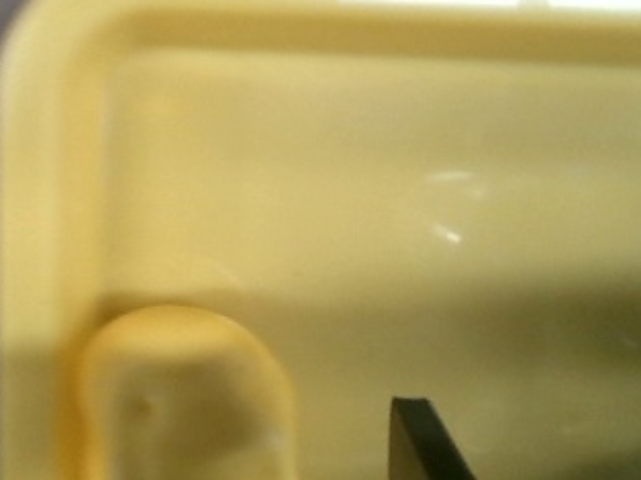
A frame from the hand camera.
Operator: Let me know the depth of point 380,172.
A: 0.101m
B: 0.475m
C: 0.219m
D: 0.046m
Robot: C
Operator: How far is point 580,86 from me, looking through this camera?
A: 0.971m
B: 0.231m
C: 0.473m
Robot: B
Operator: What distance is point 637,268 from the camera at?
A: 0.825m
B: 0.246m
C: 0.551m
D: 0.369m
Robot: B
